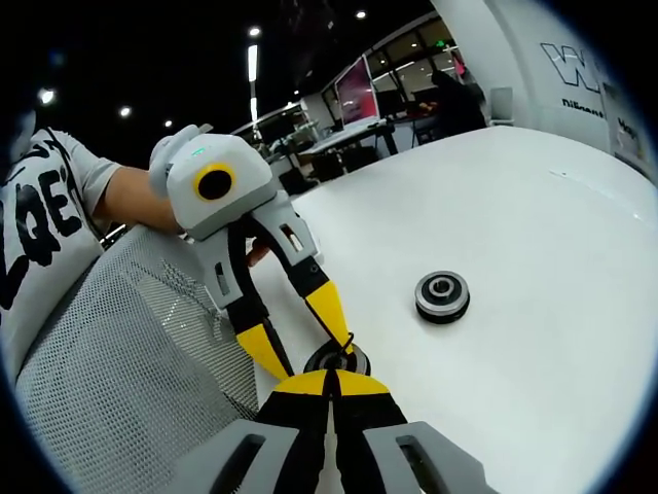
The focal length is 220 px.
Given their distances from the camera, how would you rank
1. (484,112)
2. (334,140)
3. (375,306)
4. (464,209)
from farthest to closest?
(484,112)
(334,140)
(464,209)
(375,306)

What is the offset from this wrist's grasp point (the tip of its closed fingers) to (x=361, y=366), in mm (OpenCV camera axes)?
(15, 6, 1)

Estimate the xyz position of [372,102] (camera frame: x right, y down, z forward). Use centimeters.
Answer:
(12.5, -48.0, 52.0)

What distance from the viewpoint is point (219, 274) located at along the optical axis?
149mm

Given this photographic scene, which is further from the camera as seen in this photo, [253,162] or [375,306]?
[375,306]

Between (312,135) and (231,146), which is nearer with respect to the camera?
(231,146)

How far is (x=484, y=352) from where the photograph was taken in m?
0.11

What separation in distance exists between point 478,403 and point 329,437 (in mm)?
96

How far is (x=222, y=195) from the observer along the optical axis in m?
0.13

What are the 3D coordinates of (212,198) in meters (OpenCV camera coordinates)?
(-0.081, -0.043, 0.127)

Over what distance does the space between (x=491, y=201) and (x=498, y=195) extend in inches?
1.04

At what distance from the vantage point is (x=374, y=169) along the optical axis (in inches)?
21.10

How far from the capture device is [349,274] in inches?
9.15

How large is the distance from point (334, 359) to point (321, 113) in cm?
537.7

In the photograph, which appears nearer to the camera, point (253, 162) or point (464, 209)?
point (253, 162)

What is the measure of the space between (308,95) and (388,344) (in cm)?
547.6

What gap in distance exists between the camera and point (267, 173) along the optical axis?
0.462ft

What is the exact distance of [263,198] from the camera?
0.511 ft

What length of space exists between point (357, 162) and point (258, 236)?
2.46 meters

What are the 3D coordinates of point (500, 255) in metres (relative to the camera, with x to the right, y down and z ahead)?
(0.164, -0.005, 0.164)

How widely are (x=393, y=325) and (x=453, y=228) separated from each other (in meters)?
0.14

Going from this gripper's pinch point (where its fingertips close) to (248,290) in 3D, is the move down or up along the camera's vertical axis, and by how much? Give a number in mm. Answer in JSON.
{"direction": "up", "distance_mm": 41}

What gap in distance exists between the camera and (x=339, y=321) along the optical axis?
135 millimetres

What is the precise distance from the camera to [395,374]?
0.421 feet

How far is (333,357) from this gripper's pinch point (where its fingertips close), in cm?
1.3

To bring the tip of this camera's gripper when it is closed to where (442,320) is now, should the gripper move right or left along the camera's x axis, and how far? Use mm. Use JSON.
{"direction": "right", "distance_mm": 76}

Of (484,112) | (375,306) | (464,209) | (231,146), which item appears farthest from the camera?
(484,112)
